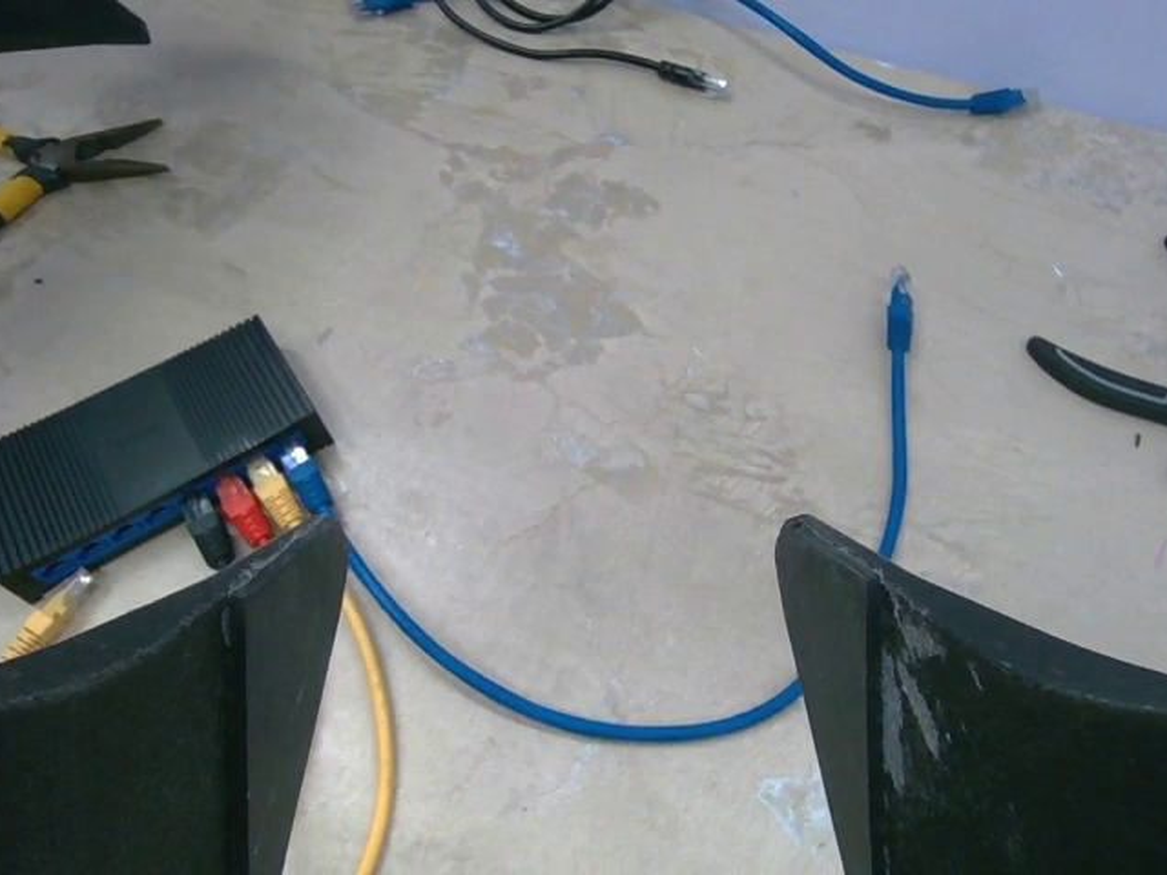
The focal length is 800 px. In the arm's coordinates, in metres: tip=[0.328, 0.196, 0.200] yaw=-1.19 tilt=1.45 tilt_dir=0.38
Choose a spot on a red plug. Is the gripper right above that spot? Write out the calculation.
Red plug: at (241, 509)
Where the gripper would land: (571, 809)
Error right in the image ≈ -0.137 m
Error up in the image ≈ 0.110 m
Image right, in the arm's axes = (cos(yaw), sin(yaw)) = (cos(-1.19), sin(-1.19)) = (0.372, -0.928)
Image up, in the arm's axes = (-sin(yaw), cos(yaw)) = (0.928, 0.372)
Move = error right × image right + error up × image up = -0.137 × (0.372, -0.928) + 0.110 × (0.928, 0.372) = (0.051, 0.168) m
Target = tip + move = (0.328, 0.196) + (0.051, 0.168) = (0.379, 0.364) m
Length of the move = √(0.051² + 0.168²) = 0.176 m
Lined up (within 0.02 m)? 0.176 ≥ 0.02, so no
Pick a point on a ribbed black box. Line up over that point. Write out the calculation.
Ribbed black box: at (75, 487)
Where the gripper would land: (571, 809)
Error right in the image ≈ -0.204 m
Error up in the image ≈ 0.114 m
Image right, in the arm's axes = (cos(yaw), sin(yaw)) = (cos(-1.19), sin(-1.19)) = (0.372, -0.928)
Image up, in the arm's axes = (-sin(yaw), cos(yaw)) = (0.928, 0.372)
Move = error right × image right + error up × image up = -0.204 × (0.372, -0.928) + 0.114 × (0.928, 0.372) = (0.030, 0.232) m
Target = tip + move = (0.328, 0.196) + (0.030, 0.232) = (0.358, 0.428) m
Length of the move = √(0.030² + 0.232²) = 0.234 m
Already lined up (within 0.02 m)? 0.234 ≥ 0.02, so no
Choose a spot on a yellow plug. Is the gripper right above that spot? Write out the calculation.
Yellow plug: at (48, 620)
Where the gripper would land: (571, 809)
Error right in the image ≈ -0.206 m
Error up in the image ≈ 0.063 m
Image right, in the arm's axes = (cos(yaw), sin(yaw)) = (cos(-1.19), sin(-1.19)) = (0.372, -0.928)
Image up, in the arm's axes = (-sin(yaw), cos(yaw)) = (0.928, 0.372)
Move = error right × image right + error up × image up = -0.206 × (0.372, -0.928) + 0.063 × (0.928, 0.372) = (-0.018, 0.215) m
Target = tip + move = (0.328, 0.196) + (-0.018, 0.215) = (0.310, 0.411) m
Length of the move = √((-0.018)² + 0.215²) = 0.216 m
Lined up (within 0.02 m)? 0.216 ≥ 0.02, so no
